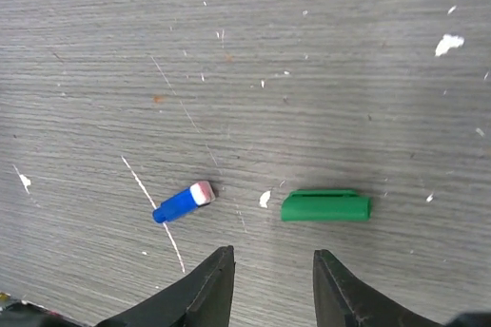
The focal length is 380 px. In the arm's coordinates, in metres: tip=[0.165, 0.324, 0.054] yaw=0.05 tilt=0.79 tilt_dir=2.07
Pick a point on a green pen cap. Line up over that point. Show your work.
Green pen cap: pixel (328, 203)
Spot straight below the gripper: (309, 233)
Gap right in the image ≈ 0.013 m
Gap up in the image ≈ 0.017 m
Image right, in the arm's axes = (cos(yaw), sin(yaw)) = (cos(0.05), sin(0.05)) = (0.999, 0.050)
Image up, in the arm's axes = (-sin(yaw), cos(yaw)) = (-0.050, 0.999)
Move = gap right * image right + gap up * image up = 0.013 * (0.999, 0.050) + 0.017 * (-0.050, 0.999) = (0.012, 0.018) m
New position = tip + move = (0.165, 0.324) + (0.012, 0.018) = (0.177, 0.342) m
Distance to move = sqrt(0.012^2 + 0.018^2) = 0.022 m
Lined up before the move (within 0.02 m)? 0.022 >= 0.02, so no
